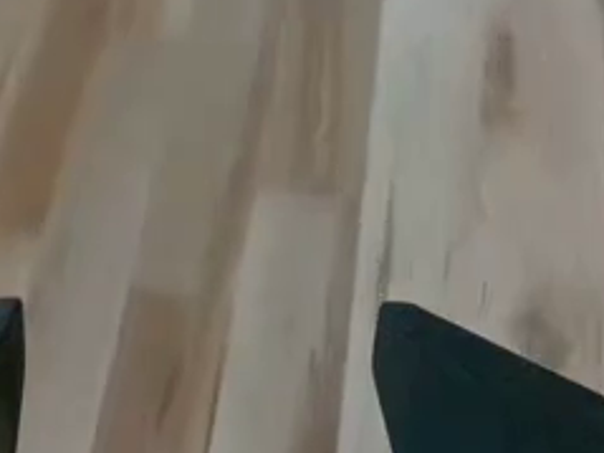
Question: which of the point at (372, 226) and the point at (102, 39) does the camera see from farther away
a. the point at (372, 226)
b. the point at (102, 39)
Answer: b.

Question: Depth comparison between the point at (61, 375) and the point at (69, 56): which is farther?
a. the point at (69, 56)
b. the point at (61, 375)
Answer: a.

Question: Which sits closer to the camera, the point at (221, 241) or the point at (130, 16), in this frame?
a. the point at (130, 16)
b. the point at (221, 241)
Answer: b.

Question: From the camera, how far is the point at (54, 350)?
a. 5.9 in
b. 1.3 in
c. 12.5 in
d. 2.8 in
Answer: c.

Question: If I drew a straight line from the point at (69, 56) to the point at (102, 39), how long would it be?
a. 3.3 in
b. 1.6 in
c. 0.7 in
d. 7.2 in
Answer: c.

Question: Please compute the straight-line distance between the point at (372, 226) and the point at (61, 375).
a. 2.7 in
b. 3.8 in
c. 5.4 in
d. 7.6 in
Answer: c.

